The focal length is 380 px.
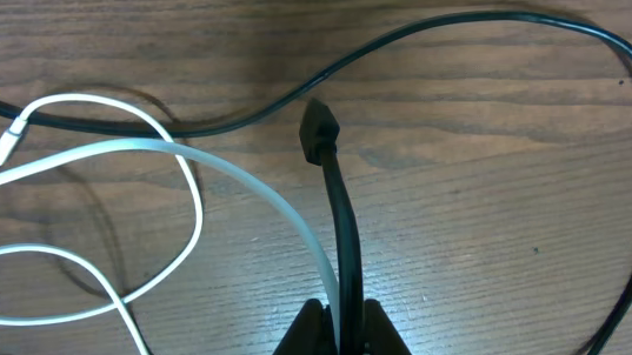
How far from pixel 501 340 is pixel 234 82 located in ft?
0.661

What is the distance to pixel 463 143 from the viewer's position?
19.9cm

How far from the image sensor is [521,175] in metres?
0.201

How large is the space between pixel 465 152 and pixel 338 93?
74mm

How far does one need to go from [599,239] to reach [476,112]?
0.103 m

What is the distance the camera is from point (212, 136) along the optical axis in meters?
0.197

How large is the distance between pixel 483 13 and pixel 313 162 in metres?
0.118

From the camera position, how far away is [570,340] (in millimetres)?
206

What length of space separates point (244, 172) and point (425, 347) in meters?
0.137

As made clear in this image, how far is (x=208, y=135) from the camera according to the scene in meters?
0.197

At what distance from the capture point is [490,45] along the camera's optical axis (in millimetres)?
197

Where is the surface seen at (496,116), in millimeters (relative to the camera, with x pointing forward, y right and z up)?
(199, 96, 32)

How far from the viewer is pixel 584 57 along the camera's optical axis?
0.649 ft

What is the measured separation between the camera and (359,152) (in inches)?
7.82

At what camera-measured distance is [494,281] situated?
20.4cm

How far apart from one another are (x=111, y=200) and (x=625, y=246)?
0.281 meters

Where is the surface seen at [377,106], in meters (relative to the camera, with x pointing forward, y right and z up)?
(0.198, 0.032, 0.037)

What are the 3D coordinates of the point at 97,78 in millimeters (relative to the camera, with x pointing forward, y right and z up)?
(195, -107, 49)
